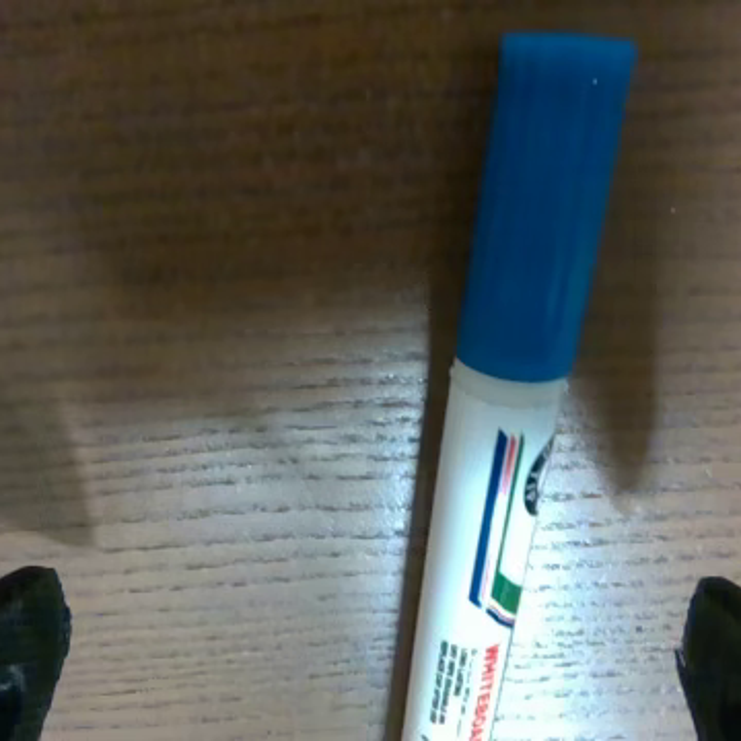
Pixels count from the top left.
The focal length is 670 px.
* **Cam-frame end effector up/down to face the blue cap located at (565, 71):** Up.
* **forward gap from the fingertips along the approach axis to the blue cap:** 8 millimetres.
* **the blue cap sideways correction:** Right 22 millimetres.
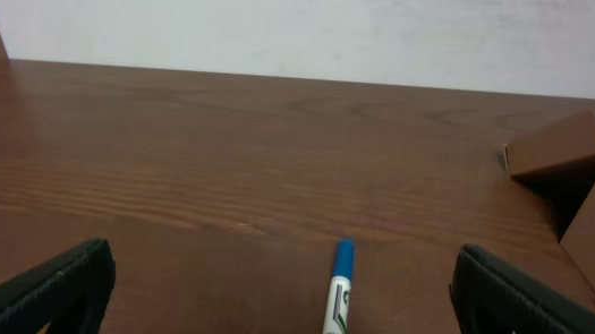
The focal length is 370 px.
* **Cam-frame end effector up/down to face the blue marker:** Down.
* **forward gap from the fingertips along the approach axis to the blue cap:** 161 millimetres.
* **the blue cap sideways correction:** Right 53 millimetres.
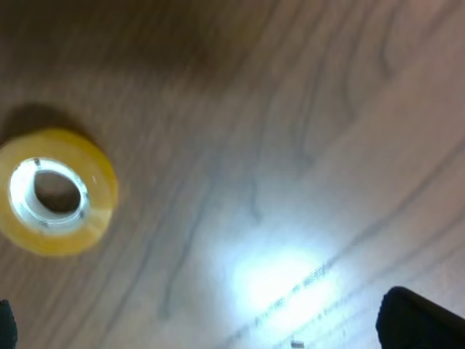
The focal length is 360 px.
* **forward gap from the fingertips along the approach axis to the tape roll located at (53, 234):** 66 millimetres.
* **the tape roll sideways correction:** Left 59 millimetres.
